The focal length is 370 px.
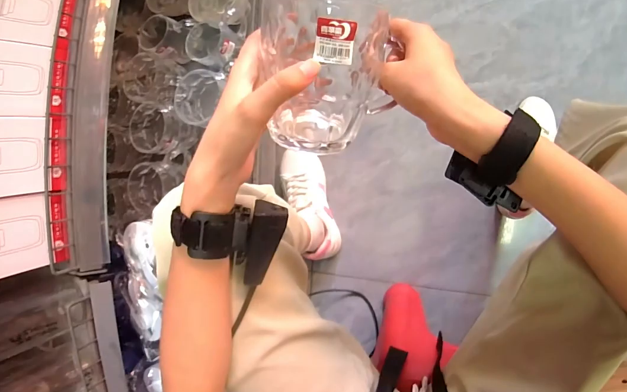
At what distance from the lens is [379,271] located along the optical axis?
2.717 feet

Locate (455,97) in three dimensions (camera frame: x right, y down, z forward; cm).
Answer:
(9.4, -6.6, 22.3)

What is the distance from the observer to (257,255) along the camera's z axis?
0.299 m

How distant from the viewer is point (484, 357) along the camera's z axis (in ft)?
1.163

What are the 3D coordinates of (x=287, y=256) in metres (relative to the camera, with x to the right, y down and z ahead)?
(-0.028, 0.065, 0.391)

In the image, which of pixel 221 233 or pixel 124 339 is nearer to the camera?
pixel 221 233

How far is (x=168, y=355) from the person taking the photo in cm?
28.5

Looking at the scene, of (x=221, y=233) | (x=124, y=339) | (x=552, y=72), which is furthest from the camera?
(x=552, y=72)

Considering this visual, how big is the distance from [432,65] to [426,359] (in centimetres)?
46.7

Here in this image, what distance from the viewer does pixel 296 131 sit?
0.292 m

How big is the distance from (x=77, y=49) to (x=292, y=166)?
1.783 feet

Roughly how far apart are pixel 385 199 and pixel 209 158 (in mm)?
617

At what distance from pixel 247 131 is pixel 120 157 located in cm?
61.6

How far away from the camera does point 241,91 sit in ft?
0.821

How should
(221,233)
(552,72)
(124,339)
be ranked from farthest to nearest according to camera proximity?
(552,72), (124,339), (221,233)

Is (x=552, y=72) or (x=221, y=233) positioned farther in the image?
(x=552, y=72)

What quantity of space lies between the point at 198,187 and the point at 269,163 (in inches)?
19.01

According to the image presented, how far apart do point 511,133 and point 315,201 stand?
1.867 ft

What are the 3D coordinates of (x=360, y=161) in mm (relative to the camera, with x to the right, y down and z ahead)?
(107, -80, 833)

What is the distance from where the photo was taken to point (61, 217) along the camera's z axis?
349mm

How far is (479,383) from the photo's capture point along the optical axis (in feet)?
1.104

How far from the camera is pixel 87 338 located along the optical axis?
0.377 metres
